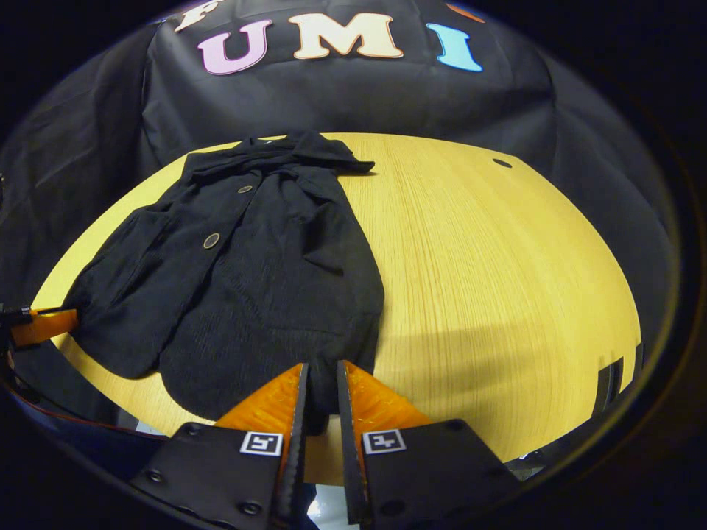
How far is point <328, 254> from me, looking through this camera (centimetres)?
Roughly 21.7 cm.
Order point <344, 390> and point <428, 446> by distance to the camera: which is closest?
Point <428, 446> is nearer.
What depth does the camera see point <251, 268> at (centimetres)?
Roughly 20.5 cm from the viewpoint.
How far away does point <355, 205> sit from the point where this was shot (centimetres)?
Depth: 29.2 cm.
distance camera point <271, 182>
(in centimetres)
I'd say 30.8 cm.
what's the real distance point <251, 268> to point <271, 182>
(in centimetres)
Around 17.0 cm.
Looking at this photo, what's the depth of point <196, 217> (centimetres)?
Around 25.8 cm.
Point <428, 446> is how far from point <344, 390> (centimetres)?
Just about 5.7 cm.
